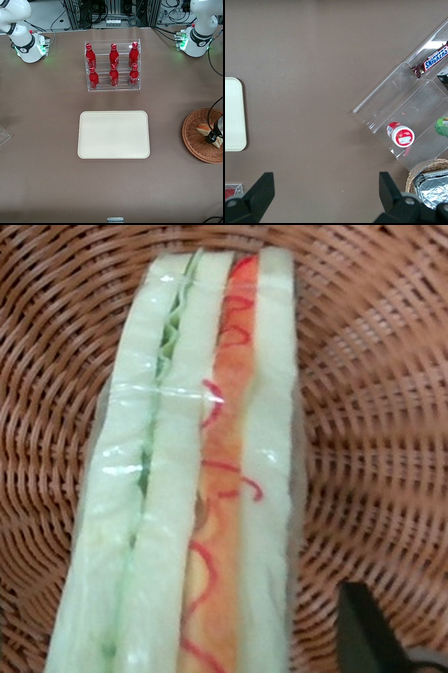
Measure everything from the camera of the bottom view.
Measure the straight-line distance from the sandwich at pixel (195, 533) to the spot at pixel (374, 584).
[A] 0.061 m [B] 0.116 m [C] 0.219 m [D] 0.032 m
[B]
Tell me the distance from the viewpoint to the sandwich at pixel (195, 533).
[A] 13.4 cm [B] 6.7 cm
[A]
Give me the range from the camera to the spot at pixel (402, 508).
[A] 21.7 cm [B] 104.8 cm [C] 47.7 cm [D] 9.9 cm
[A]
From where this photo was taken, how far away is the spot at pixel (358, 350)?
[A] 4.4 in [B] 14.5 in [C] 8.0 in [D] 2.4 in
[C]
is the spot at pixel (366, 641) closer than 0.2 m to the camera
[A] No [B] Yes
[B]
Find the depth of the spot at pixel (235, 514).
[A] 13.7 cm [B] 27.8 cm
[A]
